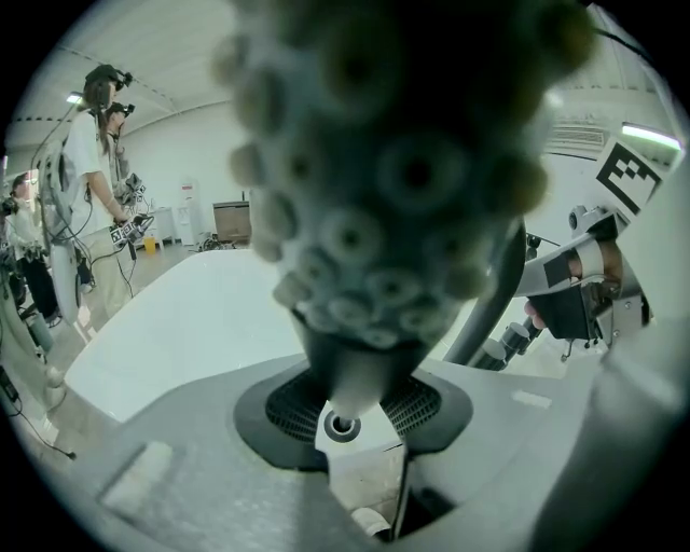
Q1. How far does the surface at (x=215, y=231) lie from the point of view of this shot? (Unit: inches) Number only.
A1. 93.6

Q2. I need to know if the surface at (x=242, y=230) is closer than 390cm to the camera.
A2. yep

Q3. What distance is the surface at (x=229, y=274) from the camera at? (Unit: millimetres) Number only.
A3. 608

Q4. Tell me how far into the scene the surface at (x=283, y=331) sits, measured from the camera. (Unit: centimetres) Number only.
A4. 73.6

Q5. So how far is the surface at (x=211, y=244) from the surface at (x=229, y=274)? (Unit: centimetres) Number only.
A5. 189.2

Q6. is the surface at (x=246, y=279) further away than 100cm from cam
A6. nope

